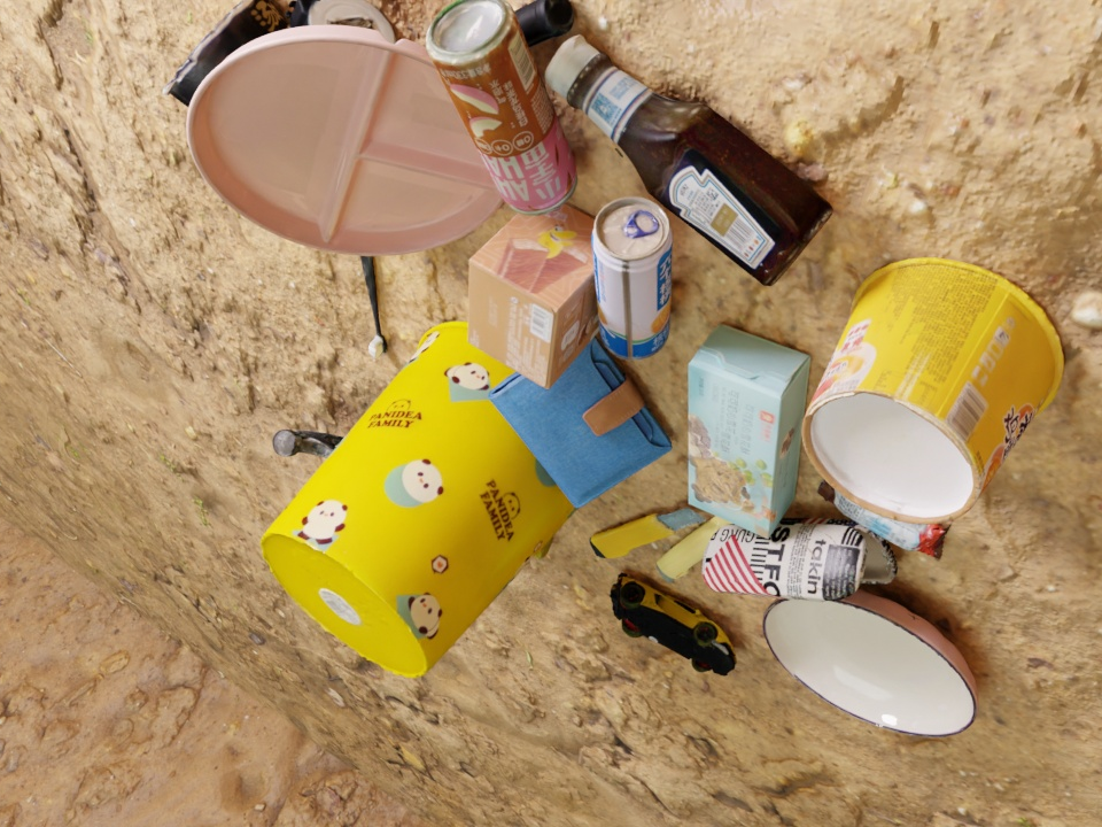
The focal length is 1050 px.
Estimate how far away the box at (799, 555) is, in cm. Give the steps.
Edges: (702, 560), (896, 560)
Actual size ≈ 16.1 cm
Apparent size = 896 - 702 = 194 px
Distance = focal length * actual size / apparent size = 1050 * 16.1 / 194 = 87.1 cm
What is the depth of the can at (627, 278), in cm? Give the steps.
Edges: (631, 197), (631, 359)
Actual size ≈ 11.3 cm
Apparent size = 359 - 197 = 162 px
Distance = focal length * actual size / apparent size = 1050 * 11.3 / 162 = 73.2 cm
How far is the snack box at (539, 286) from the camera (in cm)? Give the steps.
Edges: (543, 214), (544, 388)
Actual size ≈ 12.9 cm
Apparent size = sqrt((544 - 543)^2 + (388 - 214)^2) = 174 px
Distance = focal length * actual size / apparent size = 1050 * 12.9 / 174 = 77.8 cm
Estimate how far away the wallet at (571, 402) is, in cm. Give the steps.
Edges: (515, 373), (600, 495)
Actual size ≈ 12.5 cm
Apparent size = sqrt((600 - 515)^2 + (495 - 373)^2) = 149 px
Distance = focal length * actual size / apparent size = 1050 * 12.5 / 149 = 88.1 cm
